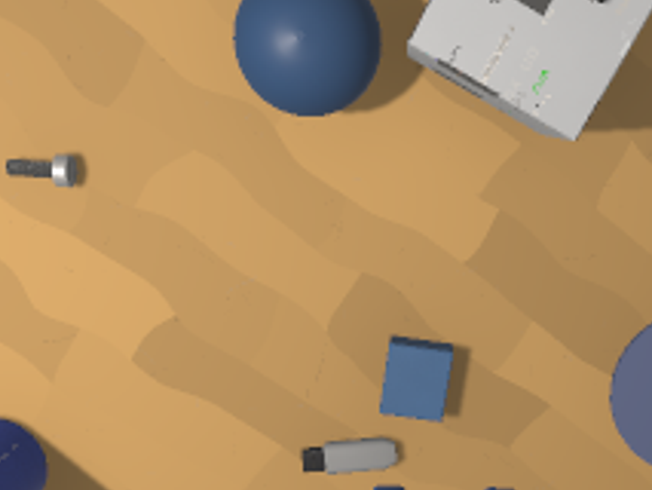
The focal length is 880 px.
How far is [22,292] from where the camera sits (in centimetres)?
46.1

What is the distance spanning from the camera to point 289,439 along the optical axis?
46.0 centimetres

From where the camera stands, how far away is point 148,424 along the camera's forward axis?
1.529 ft

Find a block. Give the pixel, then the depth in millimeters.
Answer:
[417, 378], 431 millimeters

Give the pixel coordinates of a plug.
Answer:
[350,454]

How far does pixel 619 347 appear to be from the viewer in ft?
1.434

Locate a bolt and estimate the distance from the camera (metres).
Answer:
(53, 169), 0.435 metres

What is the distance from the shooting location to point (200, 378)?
460mm

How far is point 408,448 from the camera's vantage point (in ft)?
1.494

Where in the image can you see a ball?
(307, 38)
